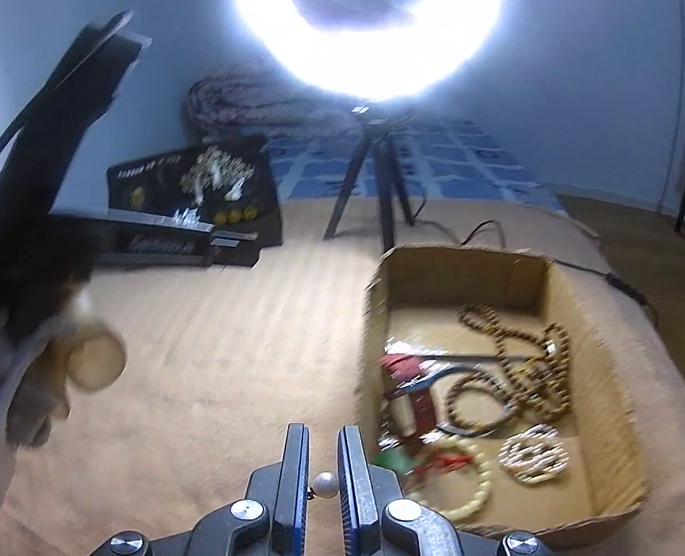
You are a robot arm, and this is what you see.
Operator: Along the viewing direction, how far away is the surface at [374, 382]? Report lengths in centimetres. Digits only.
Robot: 26.2
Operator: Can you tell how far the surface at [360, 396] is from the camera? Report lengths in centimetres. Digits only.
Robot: 22.2
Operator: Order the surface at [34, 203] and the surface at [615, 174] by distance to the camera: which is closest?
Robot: surface at [34, 203]
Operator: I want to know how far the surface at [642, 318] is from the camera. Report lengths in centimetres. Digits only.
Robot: 37.5
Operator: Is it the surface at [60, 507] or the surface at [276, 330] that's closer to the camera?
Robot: surface at [60, 507]
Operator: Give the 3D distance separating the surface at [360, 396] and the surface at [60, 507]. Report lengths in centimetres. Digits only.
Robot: 25.4
